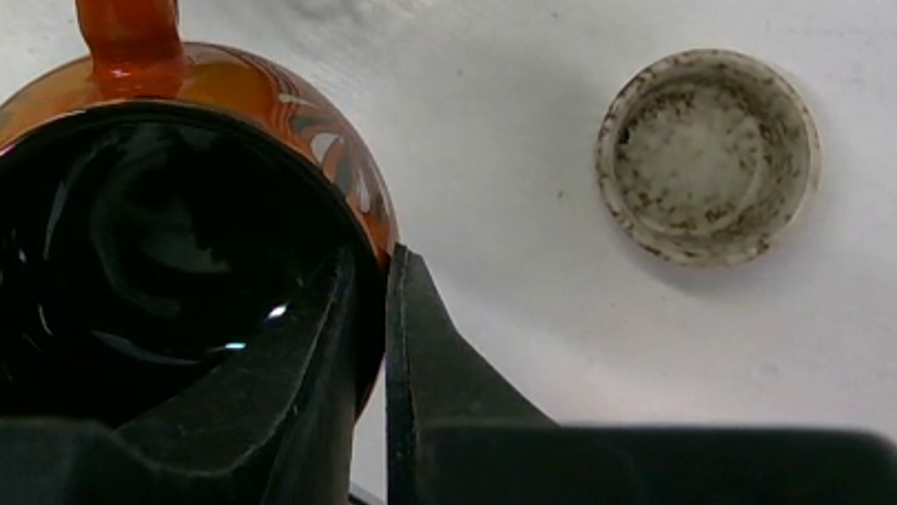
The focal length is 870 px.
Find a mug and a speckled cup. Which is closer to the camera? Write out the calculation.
Mug: at (138, 213), depth ≈ 16.6 cm
Speckled cup: at (709, 147), depth ≈ 31.7 cm
Compare the depths: 16.6 < 31.7
Closer: mug
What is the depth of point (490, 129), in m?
0.332
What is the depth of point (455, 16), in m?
0.333
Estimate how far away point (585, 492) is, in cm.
3.2
